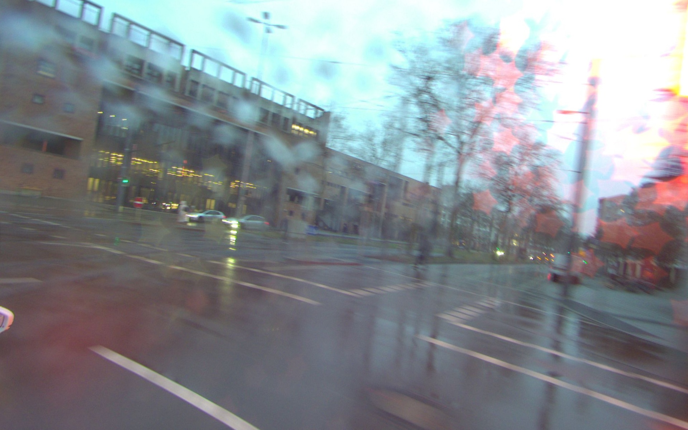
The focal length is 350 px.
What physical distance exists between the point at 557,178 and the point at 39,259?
5004 centimetres

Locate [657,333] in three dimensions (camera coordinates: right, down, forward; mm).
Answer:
(9054, 3032, 10261)

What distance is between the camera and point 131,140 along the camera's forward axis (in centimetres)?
3330

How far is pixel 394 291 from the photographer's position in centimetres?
974

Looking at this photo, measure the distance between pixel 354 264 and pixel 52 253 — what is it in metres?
9.82

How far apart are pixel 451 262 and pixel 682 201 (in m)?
78.4

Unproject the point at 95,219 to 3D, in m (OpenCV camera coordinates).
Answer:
(-13.32, -0.29, 18.80)

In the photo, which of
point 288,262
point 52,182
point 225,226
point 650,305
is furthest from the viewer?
point 52,182

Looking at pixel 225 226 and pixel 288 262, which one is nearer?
pixel 288 262

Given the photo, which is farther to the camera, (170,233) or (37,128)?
(37,128)

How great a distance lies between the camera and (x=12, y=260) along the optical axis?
6839mm

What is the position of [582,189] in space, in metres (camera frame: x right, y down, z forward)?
(11.15, -1.62, 16.68)

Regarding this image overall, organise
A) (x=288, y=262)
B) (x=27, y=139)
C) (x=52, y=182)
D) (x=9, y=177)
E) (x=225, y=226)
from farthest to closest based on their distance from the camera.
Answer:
(x=27, y=139) → (x=52, y=182) → (x=9, y=177) → (x=225, y=226) → (x=288, y=262)

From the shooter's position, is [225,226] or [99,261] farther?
[225,226]

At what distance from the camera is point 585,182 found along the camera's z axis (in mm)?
16691

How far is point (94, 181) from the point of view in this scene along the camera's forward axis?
38383 millimetres

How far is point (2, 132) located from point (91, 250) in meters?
37.2

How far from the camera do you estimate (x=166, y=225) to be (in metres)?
20.4

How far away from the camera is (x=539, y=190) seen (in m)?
45.8

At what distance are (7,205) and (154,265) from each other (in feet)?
122

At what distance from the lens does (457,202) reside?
30.2m

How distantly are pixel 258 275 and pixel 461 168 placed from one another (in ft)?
81.1

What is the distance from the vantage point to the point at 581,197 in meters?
16.7
